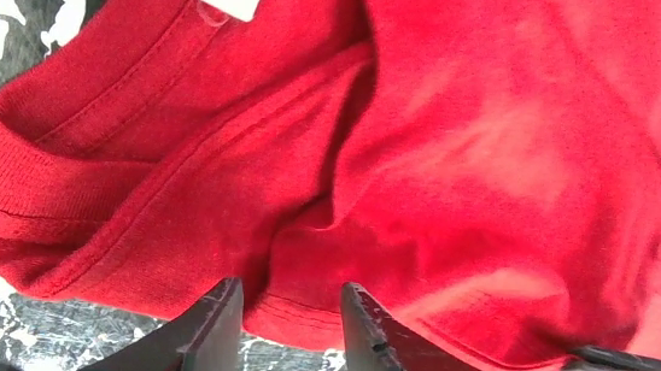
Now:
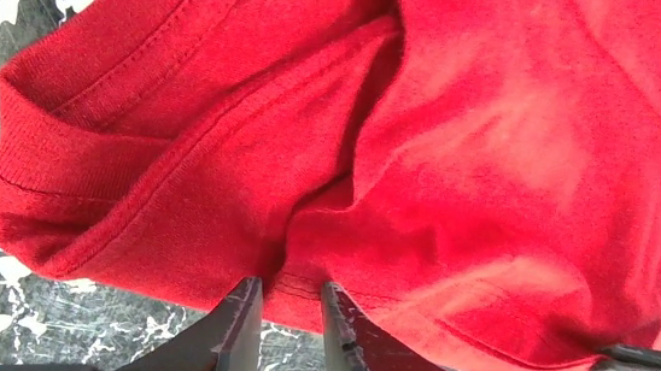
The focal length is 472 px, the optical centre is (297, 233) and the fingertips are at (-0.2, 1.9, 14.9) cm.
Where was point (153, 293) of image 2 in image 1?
[138, 309]
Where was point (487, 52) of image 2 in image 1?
[465, 75]
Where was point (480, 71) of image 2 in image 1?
[458, 94]
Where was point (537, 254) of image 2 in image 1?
[517, 262]
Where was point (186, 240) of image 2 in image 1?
[169, 259]
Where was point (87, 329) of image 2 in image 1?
[76, 340]
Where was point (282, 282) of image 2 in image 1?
[265, 302]
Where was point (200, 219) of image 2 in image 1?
[184, 239]
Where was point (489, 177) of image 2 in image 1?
[471, 189]
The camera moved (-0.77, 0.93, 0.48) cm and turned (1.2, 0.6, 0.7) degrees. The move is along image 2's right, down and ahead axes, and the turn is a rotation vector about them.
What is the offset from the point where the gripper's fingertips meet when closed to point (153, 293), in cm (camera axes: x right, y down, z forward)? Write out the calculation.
Match in image 1: (138, 309)
Lens distortion: small
Corrected for the turn = (138, 309) rotated by (-1.2, -0.6, -0.7) degrees = (133, 321)
Shift in y = 321 - 293 = 28 px
Pixels from centre = 321 - 233 = 88 px
Depth = (focal length * move down - pixels from centre * move ahead) / shift = (472 * 0.93 - 88 * 0.48) / 28 = (438.96 - 42.24) / 28 = 396.72 / 28 = 14.2 cm
Right of the camera = (x - centre x) * depth / focal length = (153 - 297) * 14.2 / 472 = -4.3 cm
Down from the camera = (y - centre y) * depth / focal length = (293 - 233) * 14.2 / 472 = 1.8 cm
Offset = (right, down, depth) - fingertips = (-4.3, 1.8, 14.2) - (-0.2, 1.9, 14.9) = (-4.1, -0.1, -0.7) cm
Between the fingers? maybe
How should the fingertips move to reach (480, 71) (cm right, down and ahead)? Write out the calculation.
Match in image 1: (458, 94)
Lens distortion: small
Corrected for the turn = (458, 94) rotated by (-1.2, -0.6, -0.7) degrees = (450, 103)
Shift in y = 103 - 71 = 32 px
Pixels from centre = 103 - 233 = -130 px
Depth = (focal length * move down - pixels from centre * move ahead) / shift = (472 * 0.93 - (-130) * 0.48) / 32 = (438.96 - (-62.4)) / 32 = 501.36 / 32 = 15.7 cm
Right of the camera = (x - centre x) * depth / focal length = (480 - 297) * 15.7 / 472 = 6.1 cm
Down from the camera = (y - centre y) * depth / focal length = (71 - 233) * 15.7 / 472 = -5.4 cm
Offset = (right, down, depth) - fingertips = (6.1, -5.4, 15.7) - (-0.2, 1.9, 14.9) = (6.3, -7.3, 0.8) cm
Between the fingers? no
